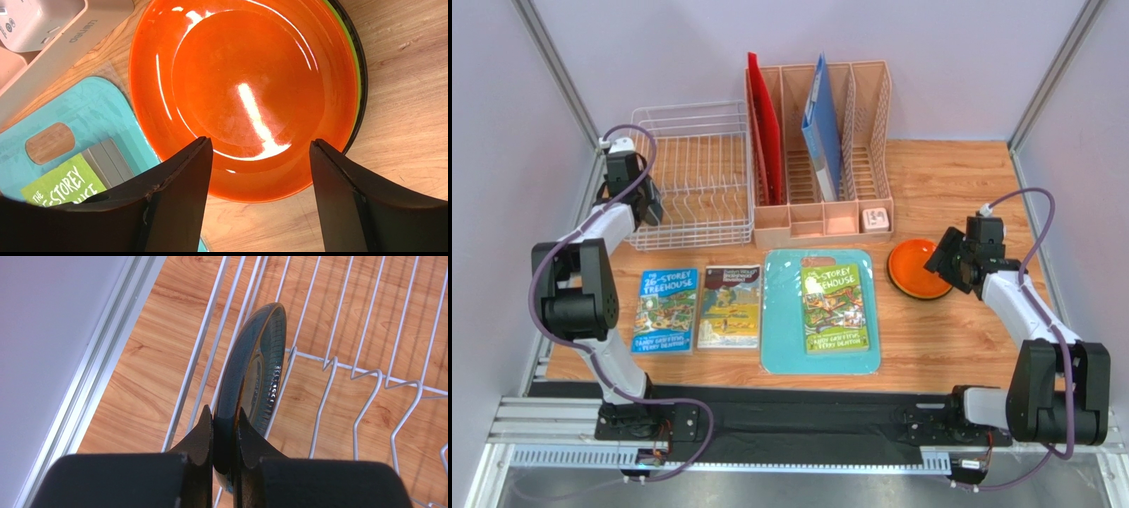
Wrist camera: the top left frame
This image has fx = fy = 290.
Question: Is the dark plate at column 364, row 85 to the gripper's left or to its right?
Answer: Right.

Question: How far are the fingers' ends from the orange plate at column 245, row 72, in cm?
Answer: 6.2 cm.

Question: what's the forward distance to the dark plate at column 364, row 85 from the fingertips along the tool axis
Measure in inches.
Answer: 1.4 in.

